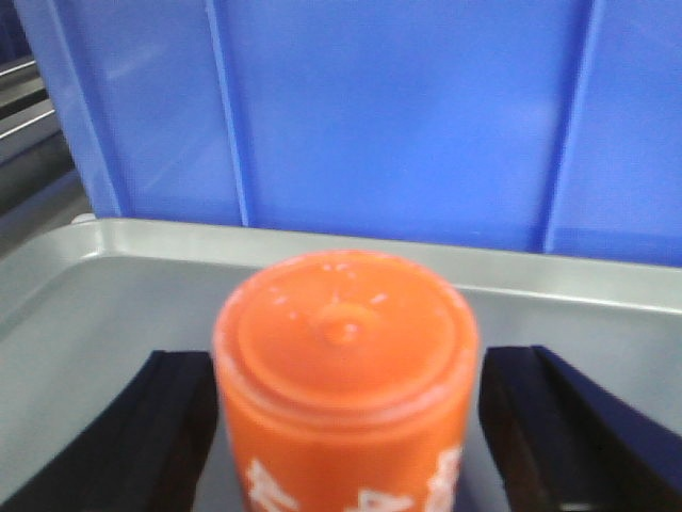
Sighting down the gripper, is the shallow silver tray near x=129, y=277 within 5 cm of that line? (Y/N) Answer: N.
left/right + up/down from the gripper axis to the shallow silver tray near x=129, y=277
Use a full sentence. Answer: The alignment correction needed for the shallow silver tray near x=129, y=277 in the gripper's own frame is 99 mm to the left and 36 mm down.
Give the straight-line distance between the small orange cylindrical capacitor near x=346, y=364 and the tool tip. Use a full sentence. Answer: The gap between the jaw tips and the small orange cylindrical capacitor near x=346, y=364 is about 35 mm.
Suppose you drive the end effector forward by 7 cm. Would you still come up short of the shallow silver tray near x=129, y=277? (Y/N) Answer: Y.
